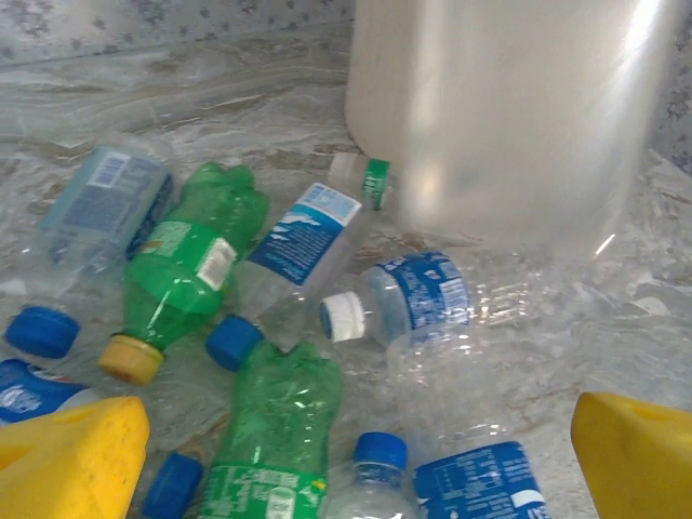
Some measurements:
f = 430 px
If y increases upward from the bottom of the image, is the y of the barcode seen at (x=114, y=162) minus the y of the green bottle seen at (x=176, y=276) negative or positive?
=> positive
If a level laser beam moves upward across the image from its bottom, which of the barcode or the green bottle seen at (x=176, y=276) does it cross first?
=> the green bottle
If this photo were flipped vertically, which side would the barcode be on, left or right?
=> left
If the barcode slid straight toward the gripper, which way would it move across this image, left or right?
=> right
